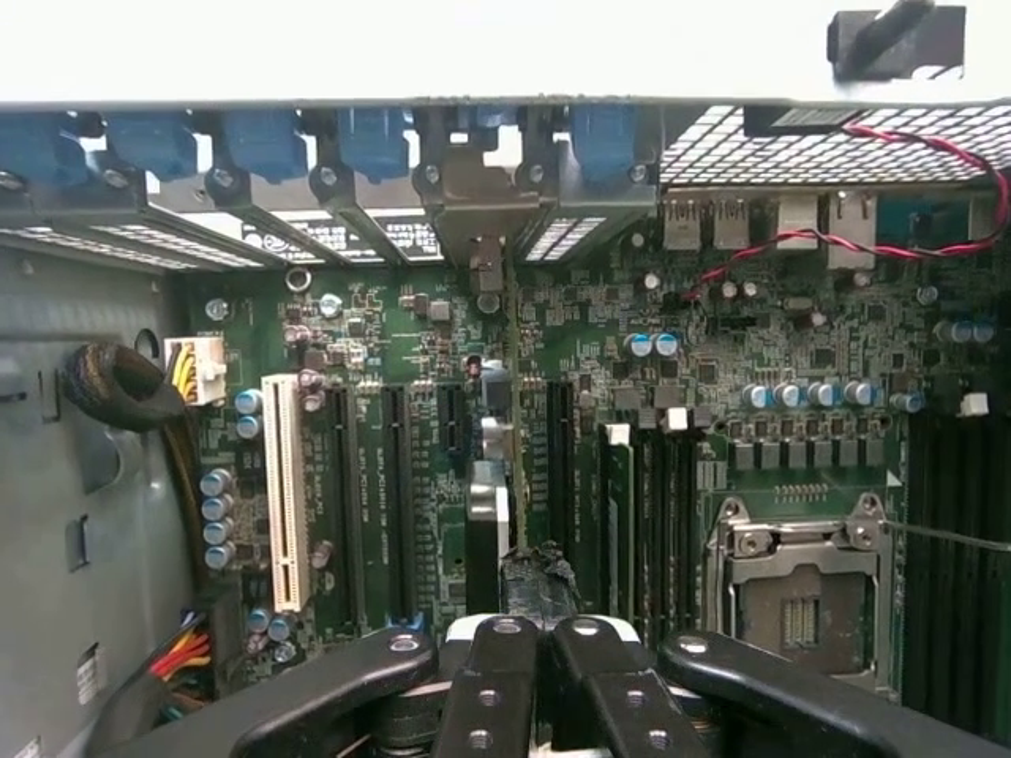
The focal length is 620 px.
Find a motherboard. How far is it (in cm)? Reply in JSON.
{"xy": [697, 438], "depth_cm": 23.0}
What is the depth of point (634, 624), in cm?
24.0
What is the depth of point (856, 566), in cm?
24.3
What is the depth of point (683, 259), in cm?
23.2
